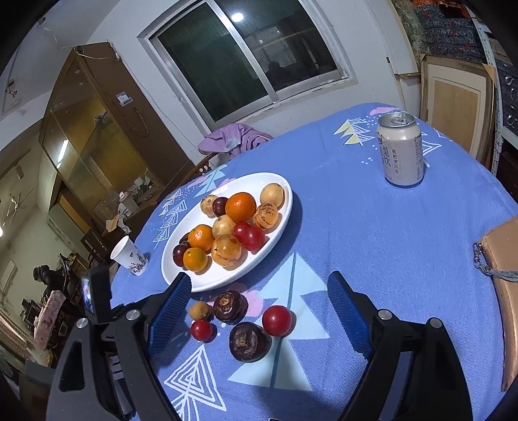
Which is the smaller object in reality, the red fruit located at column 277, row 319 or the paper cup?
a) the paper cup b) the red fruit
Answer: b) the red fruit
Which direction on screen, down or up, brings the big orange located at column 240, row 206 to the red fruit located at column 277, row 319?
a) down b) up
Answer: a) down
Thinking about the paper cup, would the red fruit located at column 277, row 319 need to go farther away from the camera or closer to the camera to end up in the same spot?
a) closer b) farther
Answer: b) farther
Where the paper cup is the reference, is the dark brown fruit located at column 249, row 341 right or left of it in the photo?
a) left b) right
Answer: b) right
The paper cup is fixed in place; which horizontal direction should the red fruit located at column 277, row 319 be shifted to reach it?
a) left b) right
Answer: a) left
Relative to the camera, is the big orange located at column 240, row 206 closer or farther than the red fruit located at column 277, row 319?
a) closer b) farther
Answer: b) farther
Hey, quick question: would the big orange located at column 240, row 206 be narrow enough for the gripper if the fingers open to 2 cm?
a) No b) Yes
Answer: a) No
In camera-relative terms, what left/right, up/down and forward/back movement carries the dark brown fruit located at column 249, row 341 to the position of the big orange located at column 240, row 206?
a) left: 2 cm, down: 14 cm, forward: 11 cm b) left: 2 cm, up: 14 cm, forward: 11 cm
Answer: b) left: 2 cm, up: 14 cm, forward: 11 cm
